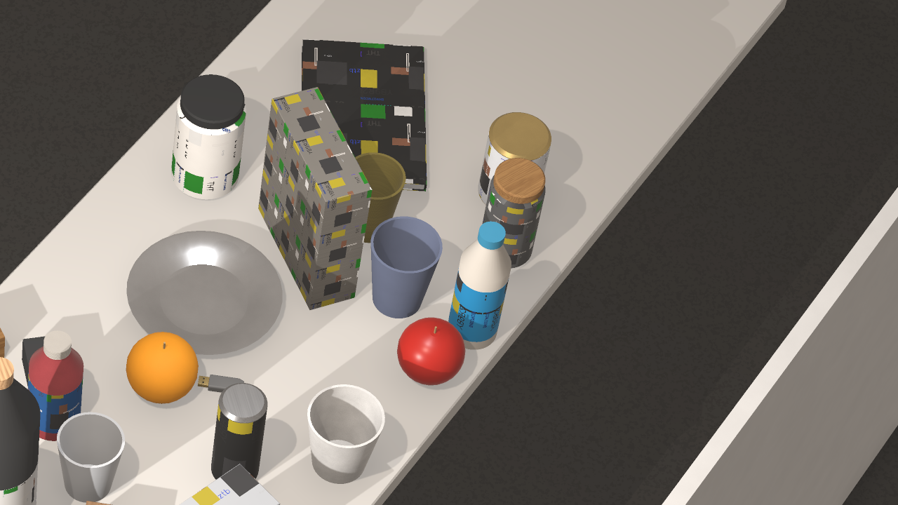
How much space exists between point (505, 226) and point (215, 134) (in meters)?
0.350

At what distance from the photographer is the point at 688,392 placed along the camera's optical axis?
4895 millimetres

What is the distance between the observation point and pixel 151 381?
395.3 cm

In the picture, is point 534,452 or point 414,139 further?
point 534,452

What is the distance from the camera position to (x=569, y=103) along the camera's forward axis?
14.276 ft

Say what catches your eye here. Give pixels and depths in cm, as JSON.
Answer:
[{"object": "plug", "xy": [217, 382], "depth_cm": 402.0}]

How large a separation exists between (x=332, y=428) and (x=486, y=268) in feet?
0.817

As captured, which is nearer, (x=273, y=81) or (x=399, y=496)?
(x=273, y=81)

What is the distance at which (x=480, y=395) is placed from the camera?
4850 mm

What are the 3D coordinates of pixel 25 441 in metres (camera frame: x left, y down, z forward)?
(0.436, 0.195, 3.674)

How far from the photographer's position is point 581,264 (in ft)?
16.440

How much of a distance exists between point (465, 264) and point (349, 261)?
14.4cm

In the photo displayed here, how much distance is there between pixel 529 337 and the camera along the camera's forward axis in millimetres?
4921

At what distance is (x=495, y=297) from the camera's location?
4032 millimetres

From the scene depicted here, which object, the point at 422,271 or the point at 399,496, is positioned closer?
the point at 422,271

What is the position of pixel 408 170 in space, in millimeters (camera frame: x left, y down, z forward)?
(48, -97, 4239)

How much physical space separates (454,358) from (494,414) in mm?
819

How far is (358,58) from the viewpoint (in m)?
4.338
